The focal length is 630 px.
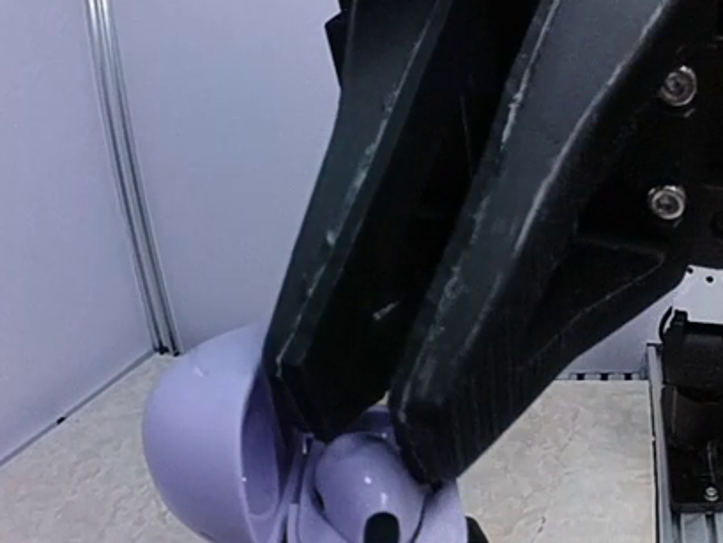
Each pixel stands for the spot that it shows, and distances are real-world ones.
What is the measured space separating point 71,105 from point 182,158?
184 mm

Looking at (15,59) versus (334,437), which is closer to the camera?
(334,437)

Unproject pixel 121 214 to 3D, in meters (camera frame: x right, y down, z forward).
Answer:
(-0.373, -0.085, 0.918)

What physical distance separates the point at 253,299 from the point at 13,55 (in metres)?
0.490

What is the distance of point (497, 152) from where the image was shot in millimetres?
68

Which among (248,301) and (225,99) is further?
(248,301)

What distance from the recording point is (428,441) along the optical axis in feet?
0.207

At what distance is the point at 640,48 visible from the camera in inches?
2.67

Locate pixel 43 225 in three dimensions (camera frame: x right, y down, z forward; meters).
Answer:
(-0.432, -0.058, 0.771)

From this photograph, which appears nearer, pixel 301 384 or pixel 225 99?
pixel 301 384

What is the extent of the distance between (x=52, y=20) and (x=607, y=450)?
34.60 inches

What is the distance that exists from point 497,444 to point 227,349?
57.4 centimetres

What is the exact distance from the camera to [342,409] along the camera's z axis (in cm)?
7.4

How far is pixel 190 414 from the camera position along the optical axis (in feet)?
0.219

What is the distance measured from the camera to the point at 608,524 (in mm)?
465

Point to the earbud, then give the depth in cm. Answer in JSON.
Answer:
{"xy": [372, 494], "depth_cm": 6.7}

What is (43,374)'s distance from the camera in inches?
30.13

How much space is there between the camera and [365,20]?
0.288 feet
